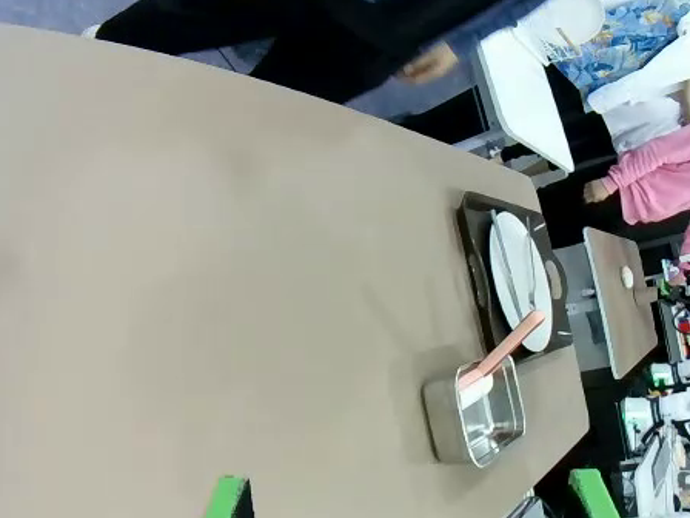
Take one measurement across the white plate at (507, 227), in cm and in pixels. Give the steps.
Physical span ≈ 25.3 cm
Edges: (500, 213), (541, 348)
Span in pixels = √((541 − 500)² + (348 − 213)²) = 141 px
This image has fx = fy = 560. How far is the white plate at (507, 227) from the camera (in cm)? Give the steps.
Depth = focal length × physical span ÷ span in pixels = 560 × 25.3 ÷ 141 = 100.5 cm
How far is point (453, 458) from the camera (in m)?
0.670
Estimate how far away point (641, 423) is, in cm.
210.4
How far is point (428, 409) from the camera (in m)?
0.677
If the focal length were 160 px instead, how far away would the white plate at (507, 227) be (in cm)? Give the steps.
Depth = focal length × physical span ÷ span in pixels = 160 × 25.3 ÷ 141 = 28.7 cm
